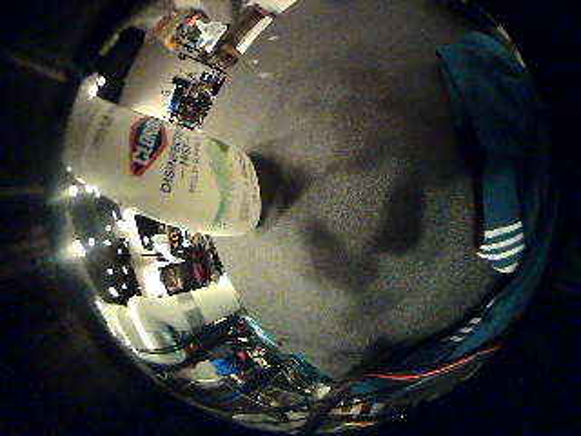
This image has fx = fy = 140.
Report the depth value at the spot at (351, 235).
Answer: 0.087 metres
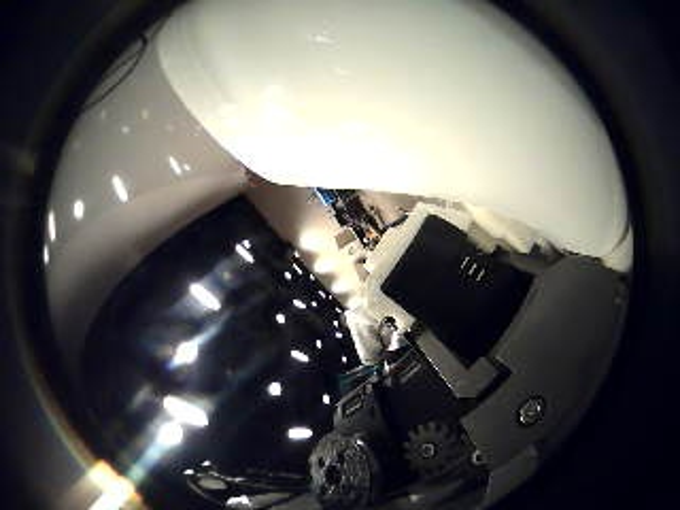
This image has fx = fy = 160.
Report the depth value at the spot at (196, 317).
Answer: 2.189 metres
